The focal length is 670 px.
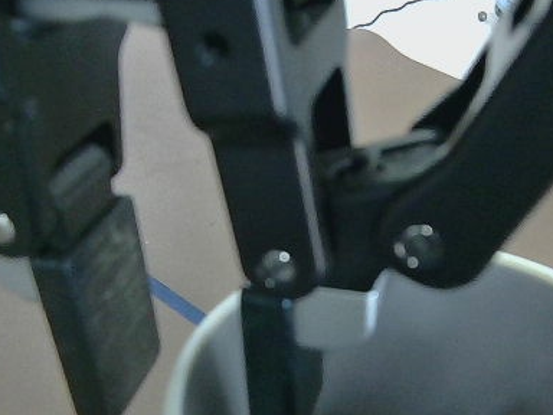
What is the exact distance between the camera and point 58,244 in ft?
0.35

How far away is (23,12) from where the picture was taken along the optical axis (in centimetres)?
8.9

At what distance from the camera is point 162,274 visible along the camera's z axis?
1.362 ft

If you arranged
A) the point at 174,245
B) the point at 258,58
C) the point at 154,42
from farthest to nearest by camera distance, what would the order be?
the point at 154,42 > the point at 174,245 > the point at 258,58

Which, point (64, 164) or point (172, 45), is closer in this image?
point (172, 45)

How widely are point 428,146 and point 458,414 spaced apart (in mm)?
81

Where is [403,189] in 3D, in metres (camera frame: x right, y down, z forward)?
(0.018, -0.003, 0.094)

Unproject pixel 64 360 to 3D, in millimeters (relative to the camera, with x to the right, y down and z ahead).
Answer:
(-38, 27, 121)

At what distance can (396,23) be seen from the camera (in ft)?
3.30

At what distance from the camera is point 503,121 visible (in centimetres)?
8.2

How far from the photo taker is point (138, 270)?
0.13 m

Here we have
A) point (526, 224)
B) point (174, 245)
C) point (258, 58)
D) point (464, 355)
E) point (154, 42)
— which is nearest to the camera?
point (258, 58)

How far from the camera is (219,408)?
0.13 metres

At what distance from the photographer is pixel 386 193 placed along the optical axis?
9.5cm

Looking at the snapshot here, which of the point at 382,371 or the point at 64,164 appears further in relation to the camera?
the point at 382,371

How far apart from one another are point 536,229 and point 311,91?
431 mm

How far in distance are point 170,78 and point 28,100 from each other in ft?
1.73

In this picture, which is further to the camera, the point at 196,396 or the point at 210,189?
the point at 210,189

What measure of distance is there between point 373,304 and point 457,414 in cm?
7.1

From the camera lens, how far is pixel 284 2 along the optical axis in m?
0.08

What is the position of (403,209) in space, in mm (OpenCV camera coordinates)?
(18, 0, 94)

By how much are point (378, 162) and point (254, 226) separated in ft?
0.07

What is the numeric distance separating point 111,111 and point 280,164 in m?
0.04
